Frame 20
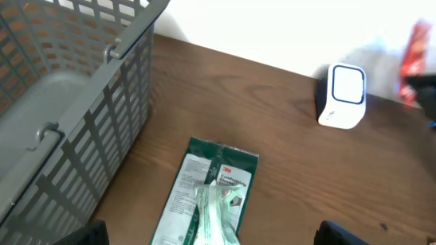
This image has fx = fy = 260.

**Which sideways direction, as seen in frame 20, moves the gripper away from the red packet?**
left

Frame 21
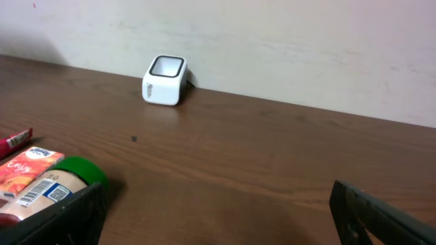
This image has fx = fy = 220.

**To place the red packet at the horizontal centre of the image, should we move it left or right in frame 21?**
right

